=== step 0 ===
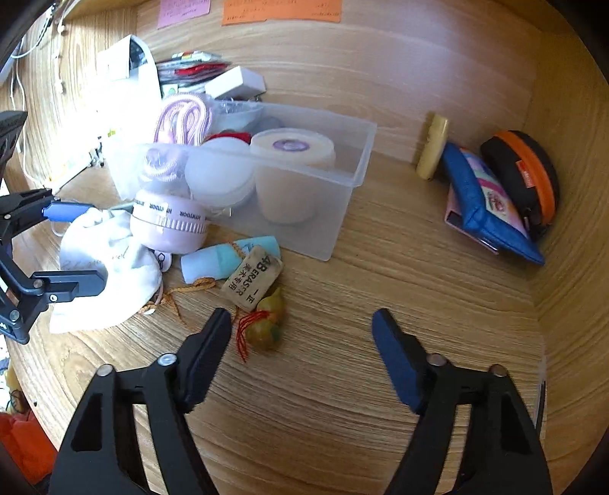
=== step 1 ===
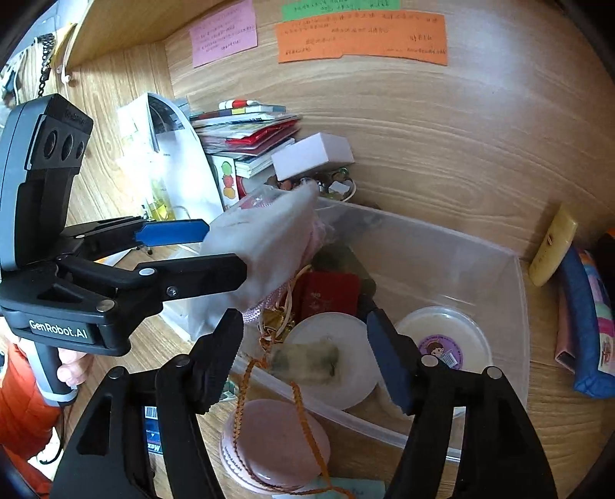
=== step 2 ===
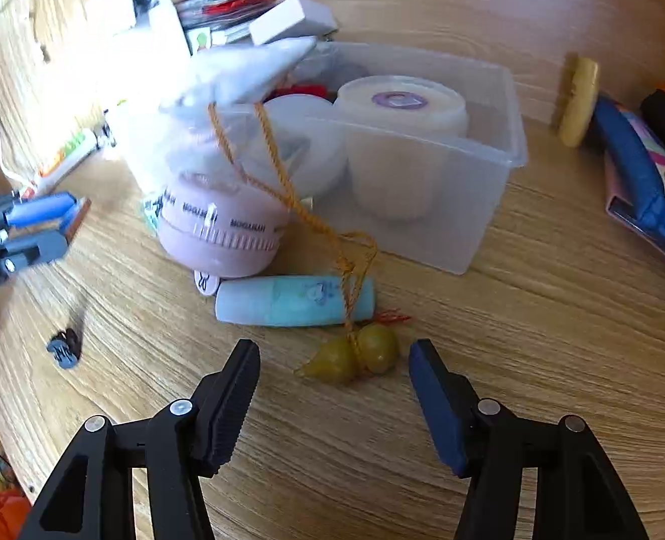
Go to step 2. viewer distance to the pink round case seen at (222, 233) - 0.118m
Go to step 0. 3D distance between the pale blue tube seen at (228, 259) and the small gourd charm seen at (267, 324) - 0.057m
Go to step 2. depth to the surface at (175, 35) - 0.237m
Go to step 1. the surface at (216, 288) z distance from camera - 0.108m
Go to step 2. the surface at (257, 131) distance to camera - 0.132m
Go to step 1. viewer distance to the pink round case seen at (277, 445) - 0.094m
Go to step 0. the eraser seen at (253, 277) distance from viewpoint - 0.147m
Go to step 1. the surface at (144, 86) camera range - 0.283m
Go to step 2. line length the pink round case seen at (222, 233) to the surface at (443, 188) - 0.090m
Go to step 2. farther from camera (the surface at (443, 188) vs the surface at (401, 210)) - the surface at (401, 210)
